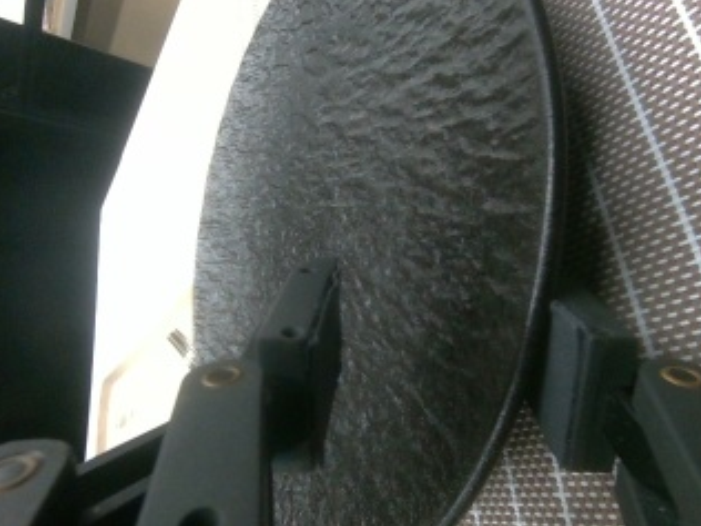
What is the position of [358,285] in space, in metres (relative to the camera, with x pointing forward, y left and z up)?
(0.151, -0.003, -0.007)

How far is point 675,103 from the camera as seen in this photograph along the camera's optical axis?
0.086 m

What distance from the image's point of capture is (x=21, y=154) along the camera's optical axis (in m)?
1.418

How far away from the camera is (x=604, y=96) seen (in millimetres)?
98

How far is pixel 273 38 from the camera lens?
0.662ft

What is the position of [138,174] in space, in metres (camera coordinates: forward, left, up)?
(0.555, 0.235, 0.099)

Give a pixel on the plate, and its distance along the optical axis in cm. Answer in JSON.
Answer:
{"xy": [391, 138], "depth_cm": 14.0}

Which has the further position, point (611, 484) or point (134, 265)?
point (134, 265)

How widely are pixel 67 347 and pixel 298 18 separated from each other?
4.678 ft

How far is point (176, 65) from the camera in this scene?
0.450m

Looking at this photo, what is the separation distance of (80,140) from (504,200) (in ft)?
5.455

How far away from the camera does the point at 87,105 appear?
1516mm

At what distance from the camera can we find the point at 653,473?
5.9 cm

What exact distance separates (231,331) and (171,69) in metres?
0.338

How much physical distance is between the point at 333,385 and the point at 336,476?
0.063 meters

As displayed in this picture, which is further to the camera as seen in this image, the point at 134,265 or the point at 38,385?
the point at 38,385

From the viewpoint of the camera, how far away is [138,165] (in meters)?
0.560

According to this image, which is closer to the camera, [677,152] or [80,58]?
[677,152]
